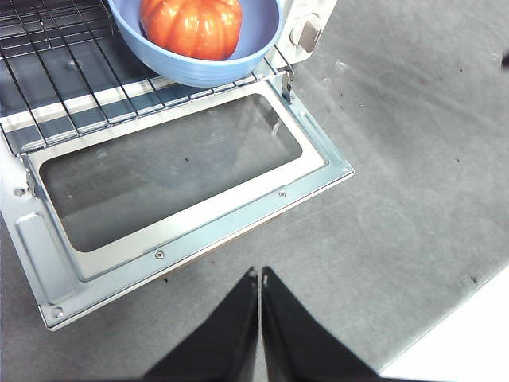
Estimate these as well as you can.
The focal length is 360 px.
To line the gripper up with the orange pumpkin in its own frame, it must move 0.091 m up.
The gripper's remaining advance to be level with the orange pumpkin is 0.216 m.
The approach-axis offset between the TCP and the blue bowl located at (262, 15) is 0.268 m.
Seen from the hand camera, aiming at the blue bowl calls for a shift up.
Laterally, the orange pumpkin lies away from the gripper tips by 0.050 m left.
